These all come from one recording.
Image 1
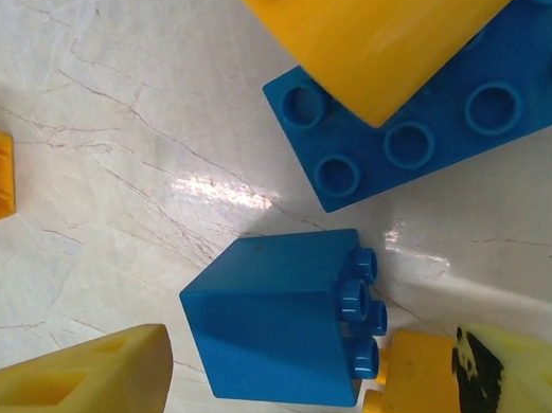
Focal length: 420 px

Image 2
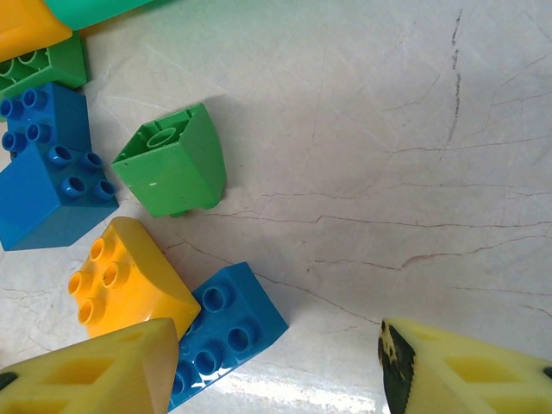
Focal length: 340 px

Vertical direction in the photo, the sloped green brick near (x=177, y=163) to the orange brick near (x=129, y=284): down.
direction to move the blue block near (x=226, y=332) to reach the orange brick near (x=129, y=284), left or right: left
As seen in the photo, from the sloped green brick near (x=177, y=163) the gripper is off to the right.
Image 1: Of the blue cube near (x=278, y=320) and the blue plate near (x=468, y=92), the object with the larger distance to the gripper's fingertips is the blue plate.
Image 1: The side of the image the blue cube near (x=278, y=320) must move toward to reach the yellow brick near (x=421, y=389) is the right.
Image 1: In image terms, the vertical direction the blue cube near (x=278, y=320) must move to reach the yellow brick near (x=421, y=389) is down.
